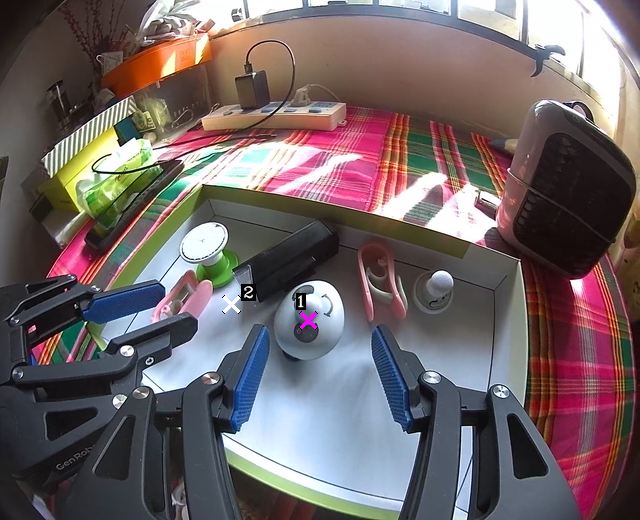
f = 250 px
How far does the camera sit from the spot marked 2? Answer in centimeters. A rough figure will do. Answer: 15 centimetres
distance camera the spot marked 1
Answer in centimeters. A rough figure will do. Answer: 12 centimetres
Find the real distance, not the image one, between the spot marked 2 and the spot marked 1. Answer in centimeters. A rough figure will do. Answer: 6 centimetres
